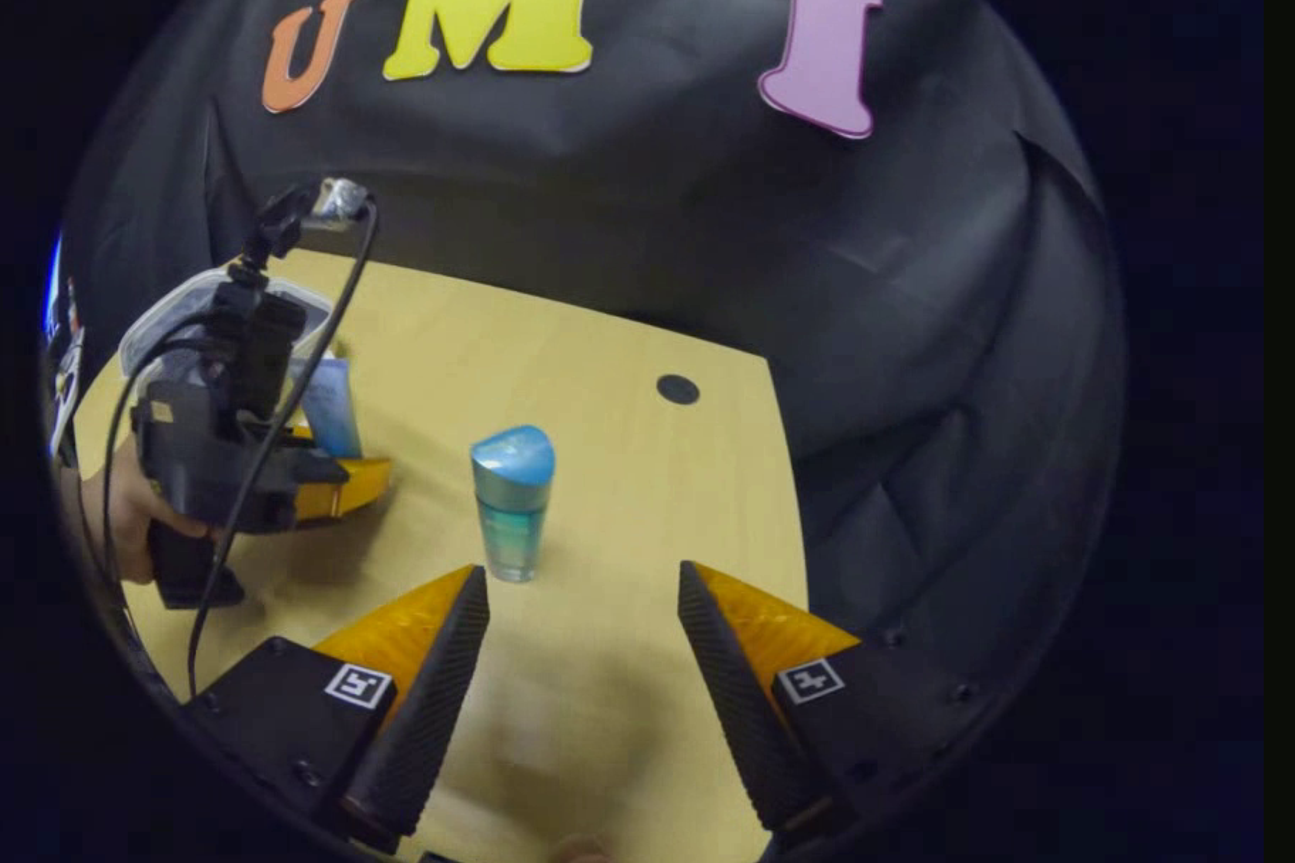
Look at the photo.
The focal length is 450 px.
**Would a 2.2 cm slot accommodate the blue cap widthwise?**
No

